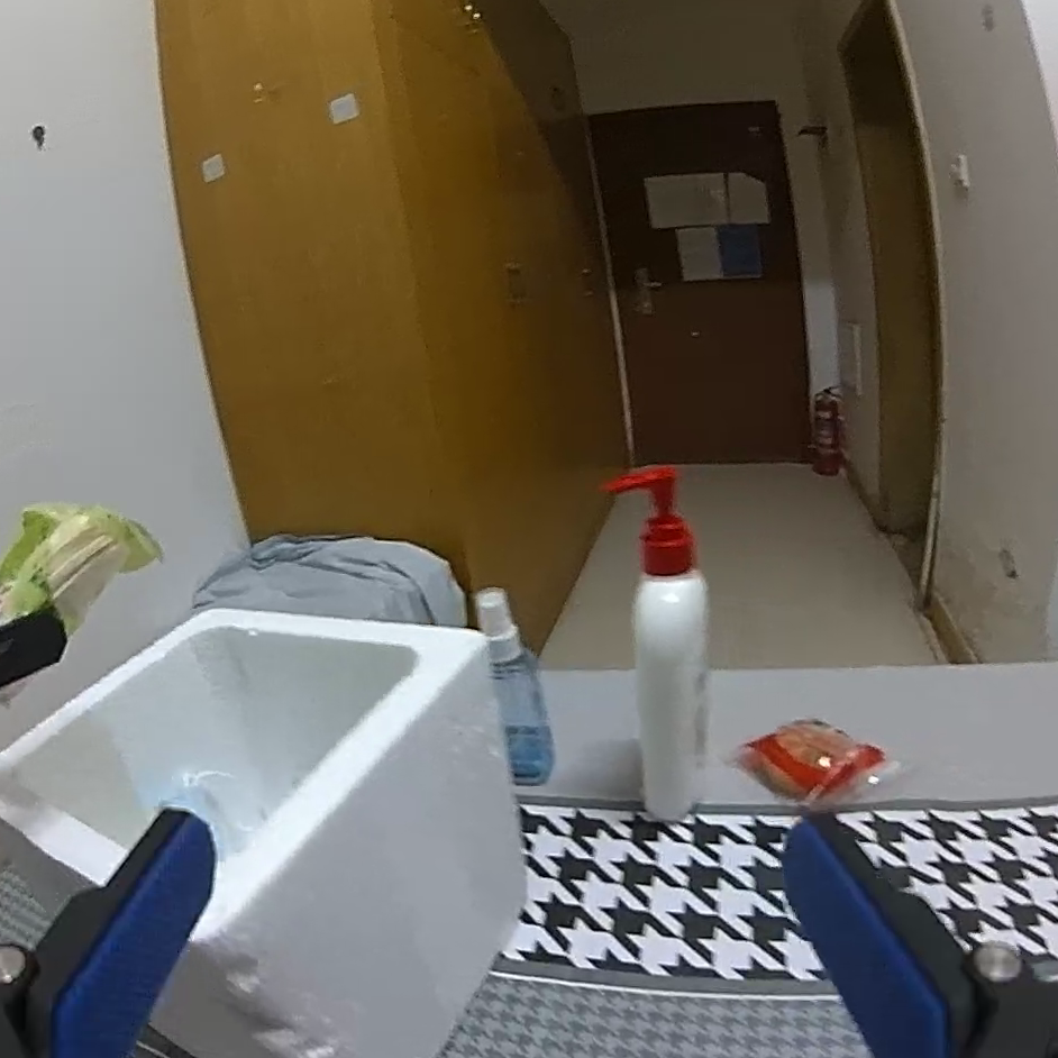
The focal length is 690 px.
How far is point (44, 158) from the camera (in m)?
0.928
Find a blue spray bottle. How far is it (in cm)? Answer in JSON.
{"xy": [519, 698], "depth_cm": 42.7}
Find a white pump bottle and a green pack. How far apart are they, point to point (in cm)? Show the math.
White pump bottle: at (671, 686), depth: about 34.5 cm
Green pack: at (70, 557), depth: about 20.0 cm
Offset in the image plane: about 24.0 cm
Depth offset = 34.5 - 20.0 = 14.5 cm
Total distance = sqrt(offset in the image plane^2 + depth offset^2) = sqrt(24.0^2 + 14.5^2) = 28.0 cm
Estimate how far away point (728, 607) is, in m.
2.213
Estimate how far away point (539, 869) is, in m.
0.371
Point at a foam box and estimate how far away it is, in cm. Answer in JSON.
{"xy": [339, 866], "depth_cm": 19.9}
